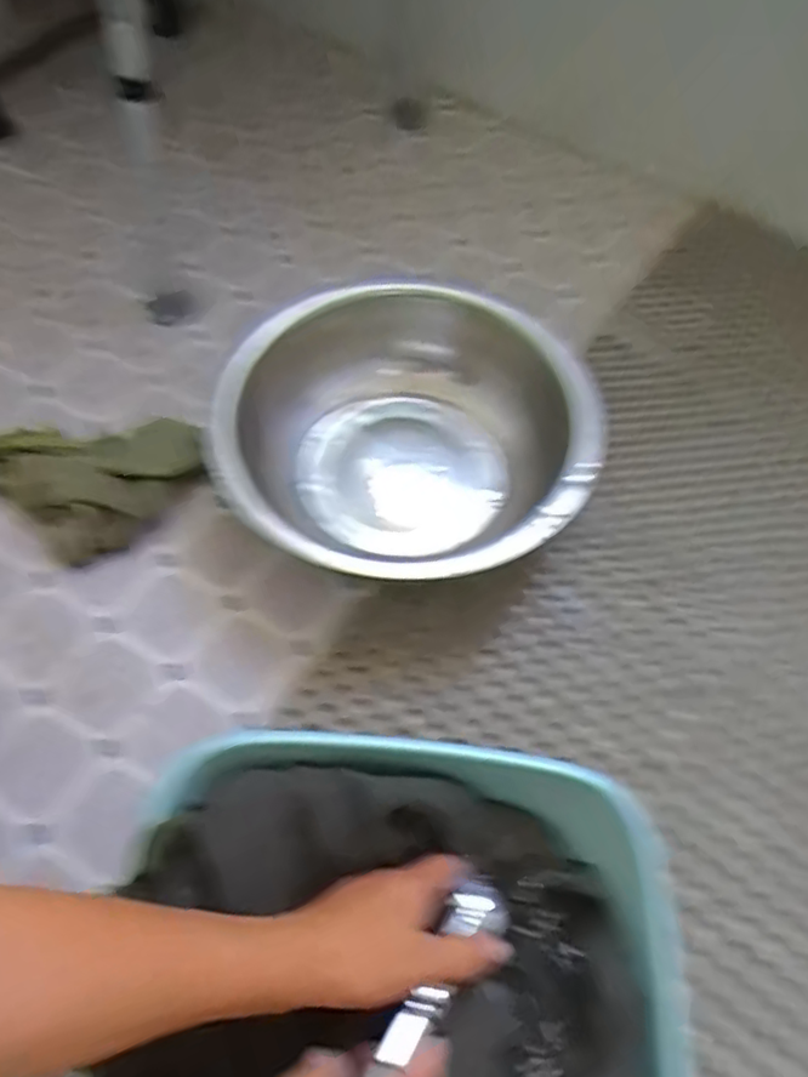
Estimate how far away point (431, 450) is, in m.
0.60
